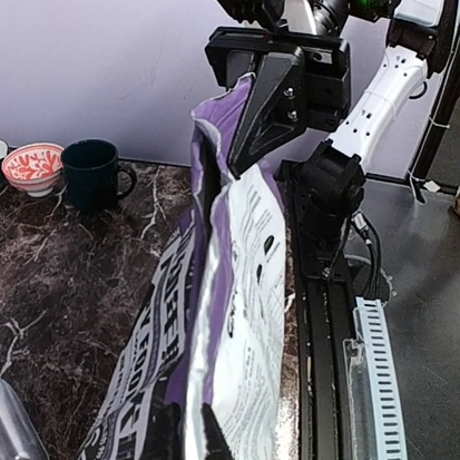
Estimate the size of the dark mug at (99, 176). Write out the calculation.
Actual size ≈ 11.2 cm
Edges: (94, 140), (105, 208)
Size in pixels = sqrt((105 - 94)^2 + (208 - 140)^2) = 69 px
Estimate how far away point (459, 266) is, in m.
0.528
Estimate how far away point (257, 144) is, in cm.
23.2
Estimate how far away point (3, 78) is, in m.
0.724
